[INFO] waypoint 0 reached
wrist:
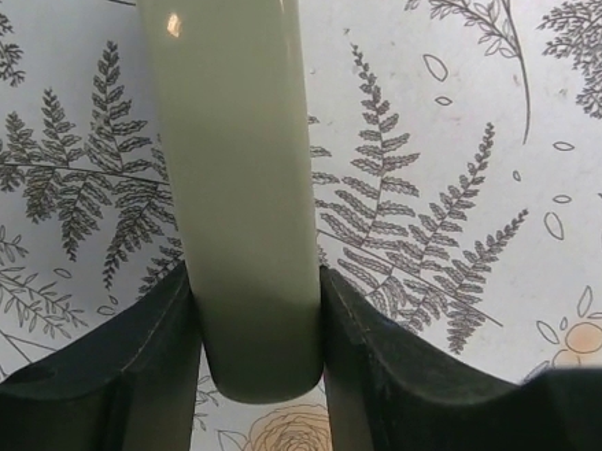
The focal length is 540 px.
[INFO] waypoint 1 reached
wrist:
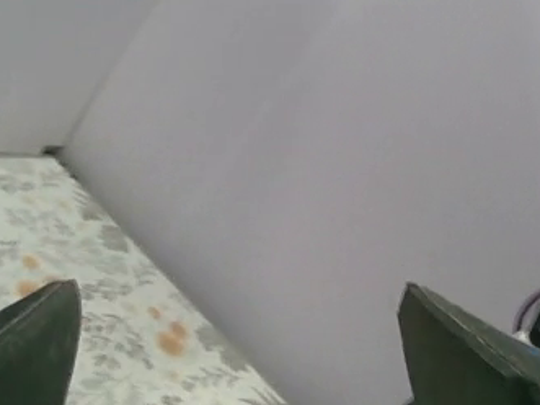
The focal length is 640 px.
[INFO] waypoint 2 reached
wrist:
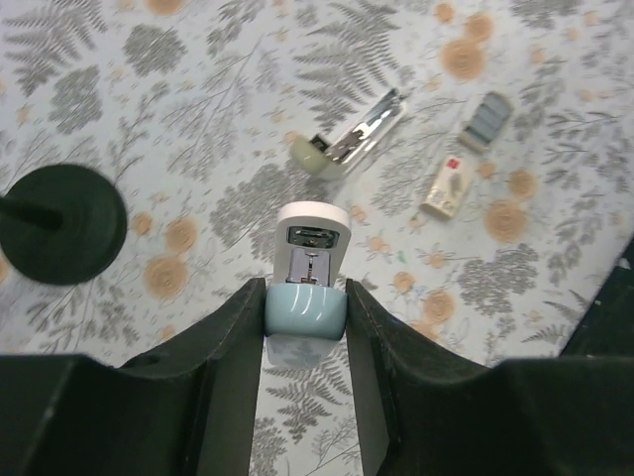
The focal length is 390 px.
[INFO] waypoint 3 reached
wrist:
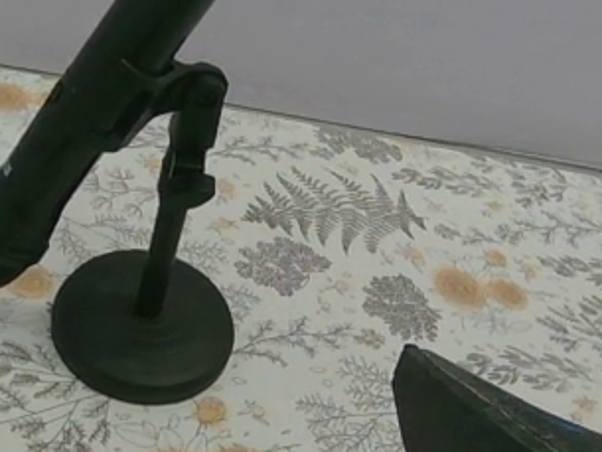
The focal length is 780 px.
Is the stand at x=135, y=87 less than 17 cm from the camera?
no
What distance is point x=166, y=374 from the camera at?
The depth of point x=166, y=374 is 44.4 cm.
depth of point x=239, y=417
The range from the camera to point x=239, y=417 is 45.5 cm.
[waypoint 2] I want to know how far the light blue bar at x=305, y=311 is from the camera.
The distance from the camera to the light blue bar at x=305, y=311 is 12.3 cm.
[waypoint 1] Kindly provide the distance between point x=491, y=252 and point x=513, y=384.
As the crow flies, point x=491, y=252 to point x=513, y=384 is 75.3 cm.
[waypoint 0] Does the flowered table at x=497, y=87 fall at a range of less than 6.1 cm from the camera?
no
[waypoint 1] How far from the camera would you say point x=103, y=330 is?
Point x=103, y=330 sits 72.3 cm from the camera.
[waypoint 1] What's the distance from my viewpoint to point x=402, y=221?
The picture puts point x=402, y=221 at a depth of 83.9 cm.
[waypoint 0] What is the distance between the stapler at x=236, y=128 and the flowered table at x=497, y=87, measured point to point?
The segment joining the stapler at x=236, y=128 and the flowered table at x=497, y=87 has a length of 8.1 cm.
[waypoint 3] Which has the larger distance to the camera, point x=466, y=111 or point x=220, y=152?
As for point x=466, y=111 and point x=220, y=152, the farther away is point x=466, y=111.
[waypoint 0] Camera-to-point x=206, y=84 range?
The distance from the camera to point x=206, y=84 is 9.7 cm.
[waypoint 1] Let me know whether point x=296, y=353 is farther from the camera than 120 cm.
no
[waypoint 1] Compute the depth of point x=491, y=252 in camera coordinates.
Measured from the camera, point x=491, y=252 is 79.9 cm away.
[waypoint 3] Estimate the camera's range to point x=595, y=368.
The camera is separated from point x=595, y=368 by 58.7 cm.
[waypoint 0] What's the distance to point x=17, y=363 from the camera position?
Point x=17, y=363 lies at roughly 16.1 cm from the camera.
